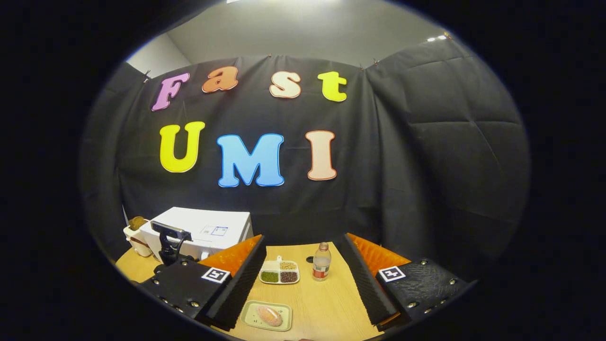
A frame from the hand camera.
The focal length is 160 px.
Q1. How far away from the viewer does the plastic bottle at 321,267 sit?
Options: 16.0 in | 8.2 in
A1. 16.0 in

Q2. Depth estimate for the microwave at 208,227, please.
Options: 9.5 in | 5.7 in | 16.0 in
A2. 16.0 in

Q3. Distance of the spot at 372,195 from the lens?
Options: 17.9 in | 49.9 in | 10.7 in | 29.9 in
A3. 29.9 in

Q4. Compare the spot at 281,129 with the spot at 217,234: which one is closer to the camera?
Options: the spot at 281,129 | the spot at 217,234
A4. the spot at 217,234

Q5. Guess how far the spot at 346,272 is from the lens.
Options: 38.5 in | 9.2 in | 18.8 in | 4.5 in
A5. 18.8 in

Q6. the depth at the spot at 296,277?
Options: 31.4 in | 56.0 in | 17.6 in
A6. 17.6 in

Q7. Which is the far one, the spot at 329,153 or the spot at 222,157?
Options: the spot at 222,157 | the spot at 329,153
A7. the spot at 329,153

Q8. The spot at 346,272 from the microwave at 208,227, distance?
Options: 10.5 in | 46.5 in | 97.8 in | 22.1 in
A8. 22.1 in

